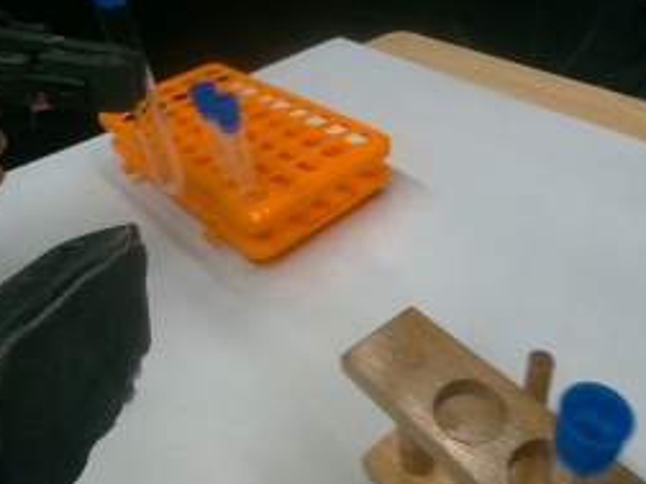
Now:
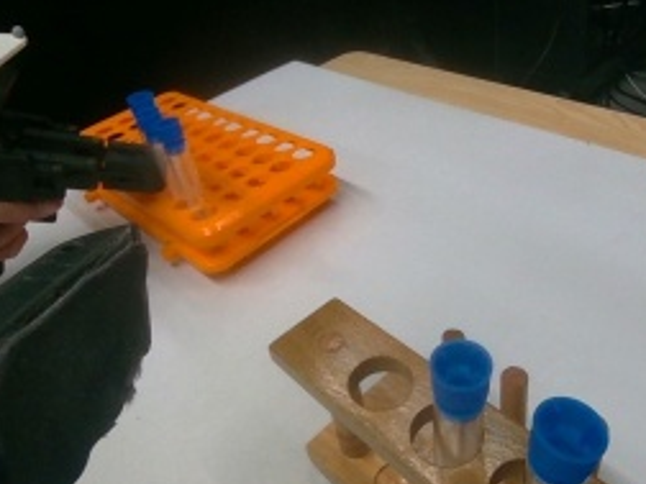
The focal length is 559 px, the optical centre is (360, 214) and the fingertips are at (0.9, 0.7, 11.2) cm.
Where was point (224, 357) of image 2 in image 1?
[270, 351]
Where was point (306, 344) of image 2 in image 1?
[382, 357]
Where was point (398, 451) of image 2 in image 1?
[479, 477]
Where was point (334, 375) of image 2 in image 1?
[416, 396]
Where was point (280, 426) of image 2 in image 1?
[332, 432]
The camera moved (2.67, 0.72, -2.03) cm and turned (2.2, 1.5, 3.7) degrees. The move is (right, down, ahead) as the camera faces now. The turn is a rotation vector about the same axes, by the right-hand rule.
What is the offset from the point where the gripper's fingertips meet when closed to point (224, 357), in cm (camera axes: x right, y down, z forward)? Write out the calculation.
Same point in image 1: (270, 351)
Lens distortion: small
With the camera's turn undone = (270, 351) rotated by (-2.2, -1.5, -3.7) degrees = (264, 381)
Shift in x = 264 - 224 = 40 px
Pixels from centre = 264 - 360 = -96 px
Depth = (focal length * move right - pixels from centre * move ahead) / shift = (559 * 2.67 - (-96) * (-2.03)) / 40 = (1492.53 - 194.88) / 40 = 1297.65 / 40 = 32.4 cm
Right of the camera = (x - centre x) * depth / focal length = (224 - 360) * 32.4 / 559 = -7.9 cm
Down from the camera = (y - centre y) * depth / focal length = (357 - 214) * 32.4 / 559 = 8.3 cm
Offset = (right, down, depth) - fingertips = (-7.9, 8.3, 32.4) - (0.9, 0.7, 11.2) = (-8.8, 7.6, 21.2) cm
Between the fingers? no
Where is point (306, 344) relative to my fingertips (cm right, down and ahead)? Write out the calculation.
Same point in image 1: (382, 357)
Lens distortion: small
With the camera's turn undone = (382, 357) rotated by (-2.2, -1.5, -3.7) degrees = (377, 379)
Shift in x = 377 - 306 = 71 px
Pixels from centre = 377 - 360 = 17 px
Depth = (focal length * move right - pixels from centre * move ahead) / shift = (559 * 2.67 - 17 * (-2.03)) / 71 = (1492.53 - (-34.51)) / 71 = 1527.04 / 71 = 21.5 cm
Right of the camera = (x - centre x) * depth / focal length = (306 - 360) * 21.5 / 559 = -2.1 cm
Down from the camera = (y - centre y) * depth / focal length = (344 - 214) * 21.5 / 559 = 5.0 cm
Offset = (right, down, depth) - fingertips = (-2.1, 5.0, 21.5) - (0.9, 0.7, 11.2) = (-3.0, 4.3, 10.3) cm
Between the fingers? no
